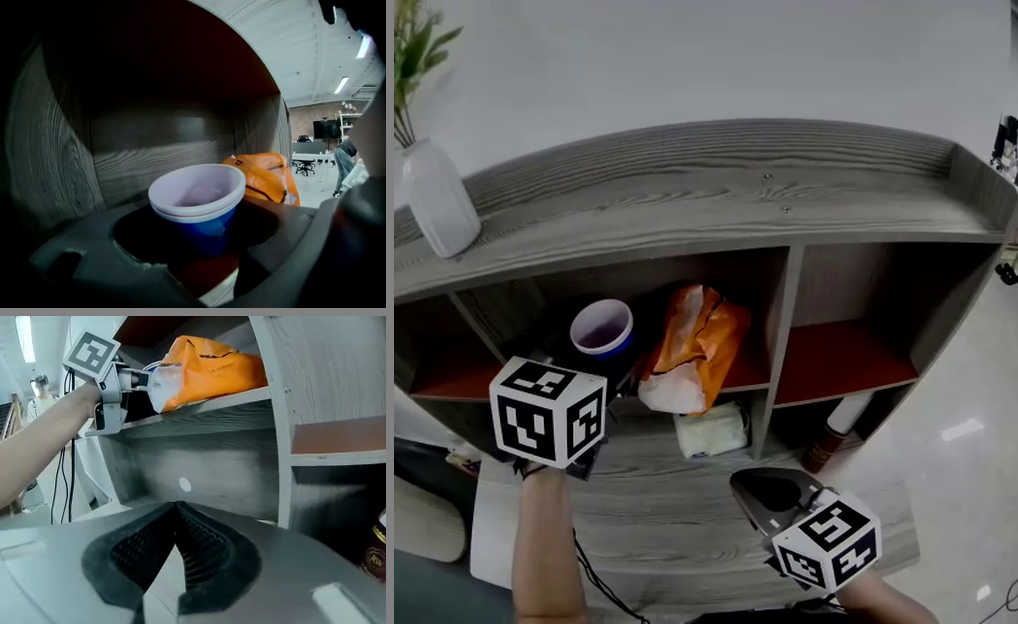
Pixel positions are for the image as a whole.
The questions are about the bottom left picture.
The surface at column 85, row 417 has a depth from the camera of 20.0 centimetres.
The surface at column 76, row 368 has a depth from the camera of 13.1 centimetres.
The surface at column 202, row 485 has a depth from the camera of 42.7 centimetres.
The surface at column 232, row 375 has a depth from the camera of 15.7 centimetres.
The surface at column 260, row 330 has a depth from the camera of 8.8 centimetres.
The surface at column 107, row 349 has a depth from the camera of 13.5 centimetres.
